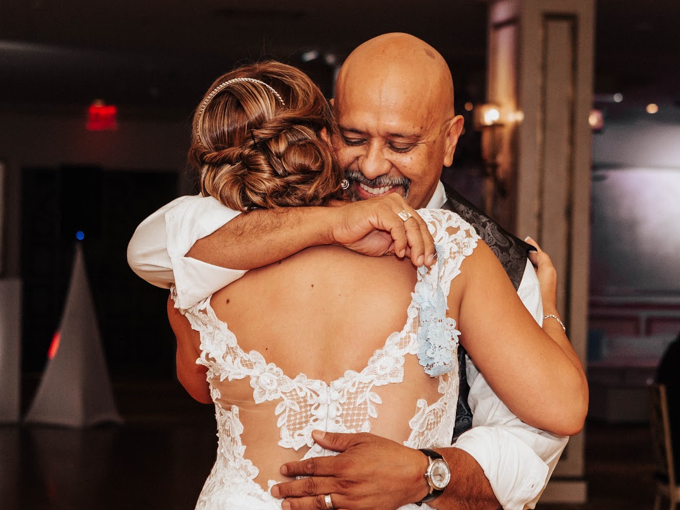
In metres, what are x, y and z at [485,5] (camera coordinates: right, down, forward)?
(0.97, -1.66, 8.19)

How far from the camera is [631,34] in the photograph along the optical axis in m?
9.16

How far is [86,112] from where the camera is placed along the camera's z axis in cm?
1513

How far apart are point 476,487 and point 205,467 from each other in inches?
261

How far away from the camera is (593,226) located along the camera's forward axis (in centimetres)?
1429

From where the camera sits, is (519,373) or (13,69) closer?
(519,373)

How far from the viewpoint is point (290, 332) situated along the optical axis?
5.18ft

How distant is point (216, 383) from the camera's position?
166cm

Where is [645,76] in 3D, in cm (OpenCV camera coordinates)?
(283, -165, 1133)

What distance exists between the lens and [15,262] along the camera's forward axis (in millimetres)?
15078

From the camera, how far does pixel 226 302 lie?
5.31ft

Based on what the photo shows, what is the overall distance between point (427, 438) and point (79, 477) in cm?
639

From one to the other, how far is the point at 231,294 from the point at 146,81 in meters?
11.5

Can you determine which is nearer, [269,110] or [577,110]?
[269,110]

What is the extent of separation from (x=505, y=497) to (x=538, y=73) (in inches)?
228

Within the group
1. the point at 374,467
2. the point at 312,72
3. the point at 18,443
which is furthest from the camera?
the point at 312,72

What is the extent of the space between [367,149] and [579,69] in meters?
5.81

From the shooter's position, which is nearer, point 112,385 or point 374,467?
point 374,467

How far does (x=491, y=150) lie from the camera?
296 inches

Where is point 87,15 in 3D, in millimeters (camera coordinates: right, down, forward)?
(-1803, -1709, 8798)

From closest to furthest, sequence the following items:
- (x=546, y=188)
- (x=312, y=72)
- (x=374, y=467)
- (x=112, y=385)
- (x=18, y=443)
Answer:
(x=374, y=467)
(x=546, y=188)
(x=18, y=443)
(x=312, y=72)
(x=112, y=385)

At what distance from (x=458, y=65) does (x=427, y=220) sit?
936cm

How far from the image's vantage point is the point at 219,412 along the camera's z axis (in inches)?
67.9
